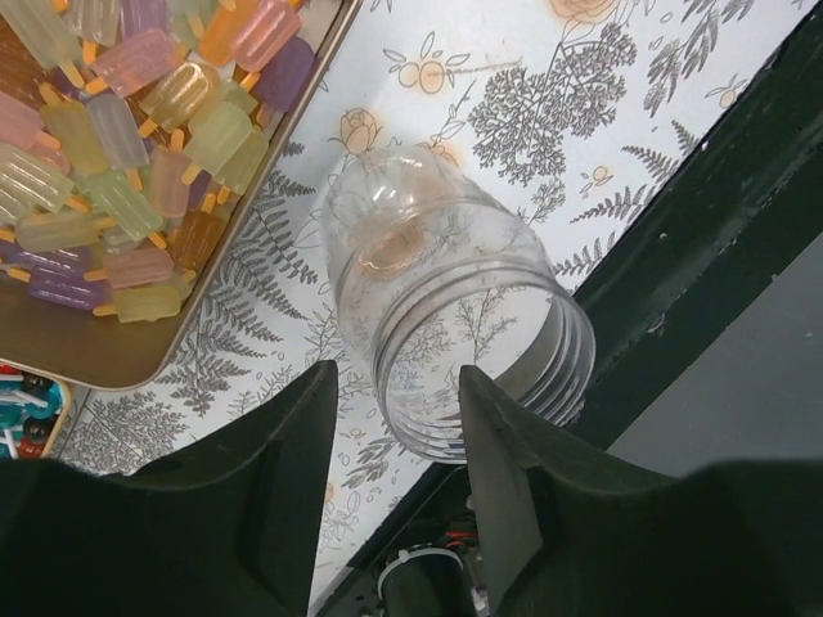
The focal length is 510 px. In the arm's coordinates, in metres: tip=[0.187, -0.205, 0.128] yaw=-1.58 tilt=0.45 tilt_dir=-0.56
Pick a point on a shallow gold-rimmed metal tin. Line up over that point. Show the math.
Shallow gold-rimmed metal tin: at (49, 339)
Spot straight below the gripper: (343, 243)
Offset right in the image ≈ -0.124 m
Offset up in the image ≈ -0.017 m
Image right, in the arm's axes = (cos(yaw), sin(yaw)) = (cos(-1.58), sin(-1.58)) = (-0.009, -1.000)
Image up, in the arm's axes = (-sin(yaw), cos(yaw)) = (1.000, -0.009)
Move = offset right × image right + offset up × image up = -0.124 × (-0.009, -1.000) + (-0.017) × (1.000, -0.009) = (-0.016, 0.124) m
Target = tip + move = (0.187, -0.205) + (-0.016, 0.124) = (0.171, -0.081) m
Length of the move = √((-0.016)² + 0.124²) = 0.125 m
Already lined up (within 0.02 m)? 0.125 ≥ 0.02, so no
